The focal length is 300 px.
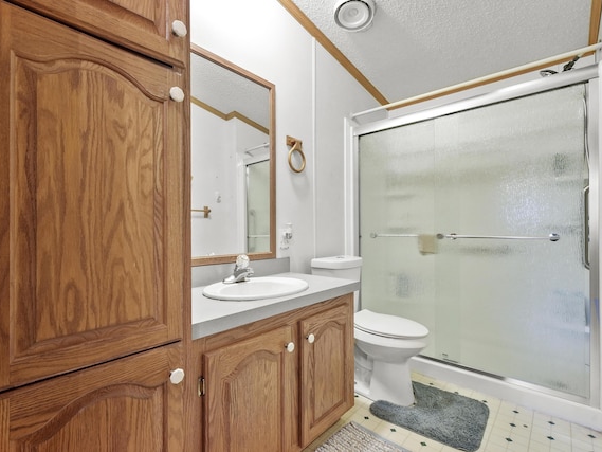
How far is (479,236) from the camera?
1991mm

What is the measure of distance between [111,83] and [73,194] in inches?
11.0

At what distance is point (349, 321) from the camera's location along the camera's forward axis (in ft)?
5.07

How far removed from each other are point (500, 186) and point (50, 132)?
2211 millimetres

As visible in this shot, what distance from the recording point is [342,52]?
2.30m

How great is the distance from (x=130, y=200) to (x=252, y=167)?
3.31ft

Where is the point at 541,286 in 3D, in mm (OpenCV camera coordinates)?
(1416, 356, 1792)

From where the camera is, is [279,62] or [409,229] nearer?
[279,62]

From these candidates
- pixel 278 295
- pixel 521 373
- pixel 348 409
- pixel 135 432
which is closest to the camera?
pixel 135 432

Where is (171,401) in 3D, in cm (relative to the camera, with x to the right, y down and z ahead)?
(-35, 48, 81)

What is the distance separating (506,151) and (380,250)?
107 centimetres

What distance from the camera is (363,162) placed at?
2539mm

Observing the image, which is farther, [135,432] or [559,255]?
[559,255]

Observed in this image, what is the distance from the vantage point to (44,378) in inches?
24.3

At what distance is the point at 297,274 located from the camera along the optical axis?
1806mm

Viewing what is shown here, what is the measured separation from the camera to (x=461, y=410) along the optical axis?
1742 millimetres

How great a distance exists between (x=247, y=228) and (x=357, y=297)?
4.14ft

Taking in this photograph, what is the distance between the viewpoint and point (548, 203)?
69.2 inches

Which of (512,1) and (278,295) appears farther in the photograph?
(512,1)

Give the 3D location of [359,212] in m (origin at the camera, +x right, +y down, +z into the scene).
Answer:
(0.49, -0.12, 2.53)

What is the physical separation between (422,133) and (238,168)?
1.43 metres

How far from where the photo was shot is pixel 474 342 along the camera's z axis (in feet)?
6.63

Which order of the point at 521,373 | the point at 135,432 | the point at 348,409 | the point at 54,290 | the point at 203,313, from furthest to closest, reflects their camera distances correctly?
the point at 521,373
the point at 348,409
the point at 203,313
the point at 135,432
the point at 54,290
